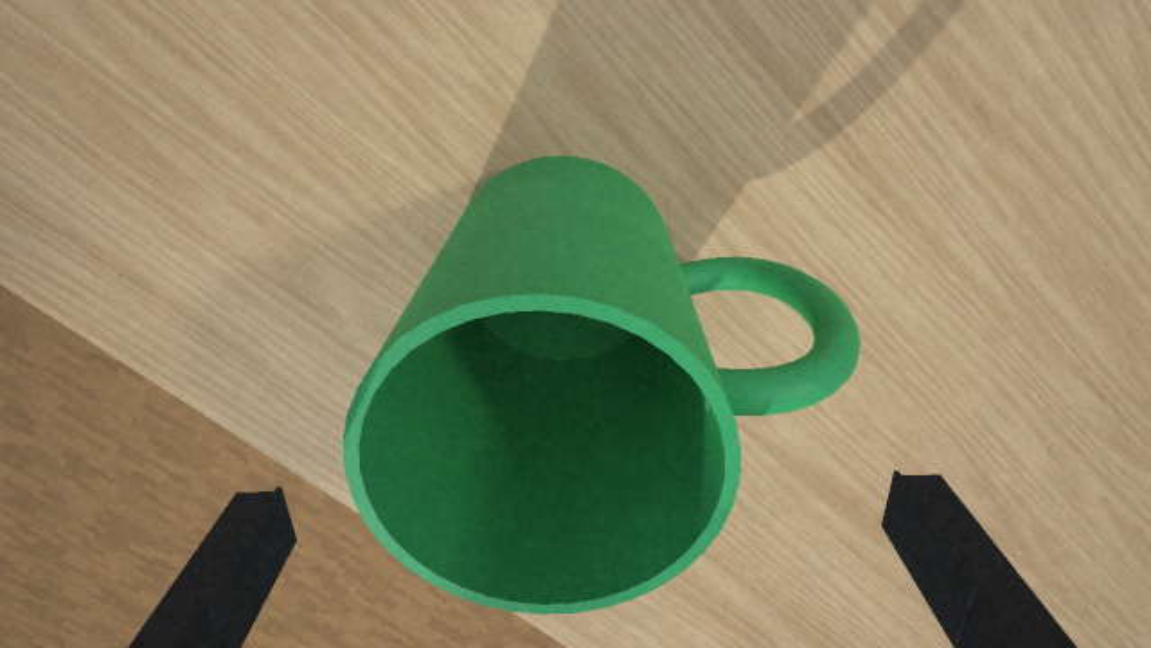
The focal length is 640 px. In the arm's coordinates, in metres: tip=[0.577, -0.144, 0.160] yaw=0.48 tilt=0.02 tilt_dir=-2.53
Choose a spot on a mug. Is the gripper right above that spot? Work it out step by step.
Mug: at (569, 404)
Going straight down, the gripper lands at: (587, 277)
Offset right in the image ≈ -0.006 m
Offset up in the image ≈ -0.032 m
Image right, in the arm's axes = (cos(yaw), sin(yaw)) = (cos(0.48), sin(0.48)) = (0.887, 0.462)
Image up, in the arm's axes = (-sin(yaw), cos(yaw)) = (-0.462, 0.887)
Move = offset right × image right + offset up × image up = -0.006 × (0.887, 0.462) + (-0.032) × (-0.462, 0.887) = (0.009, -0.031) m
Goal = tip + move = (0.577, -0.144) + (0.009, -0.031) = (0.586, -0.175) m
Distance to move = √(0.009² + (-0.031)²) = 0.032 m
Lined up (within 0.02 m)? 0.032 ≥ 0.02, so no
